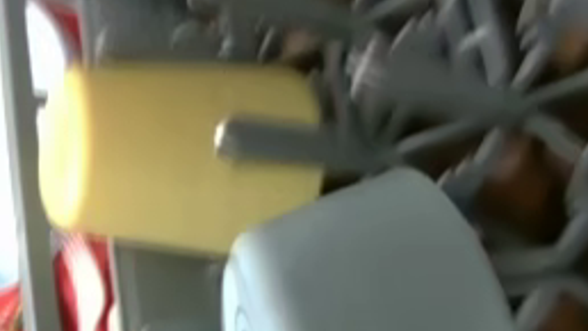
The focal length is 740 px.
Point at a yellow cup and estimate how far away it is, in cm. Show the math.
Location: (137, 183)
Edges: (180, 65), (180, 247)
Size in pixels = 247 − 65 = 182 px
Physical size ≈ 6.2 cm
Depth = focal length × physical size / size in pixels = 740 × 6.2 / 182 = 25.2 cm
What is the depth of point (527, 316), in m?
0.226
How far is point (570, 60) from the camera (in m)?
0.225
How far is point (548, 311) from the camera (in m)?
0.227
